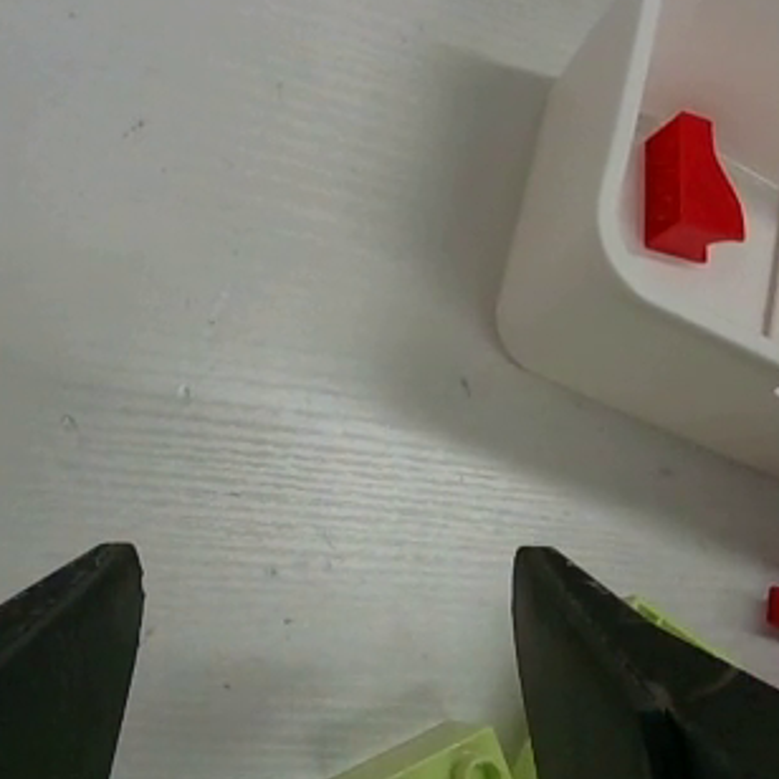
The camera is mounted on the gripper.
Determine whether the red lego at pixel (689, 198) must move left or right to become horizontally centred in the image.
left
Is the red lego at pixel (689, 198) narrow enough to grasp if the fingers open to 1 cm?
no
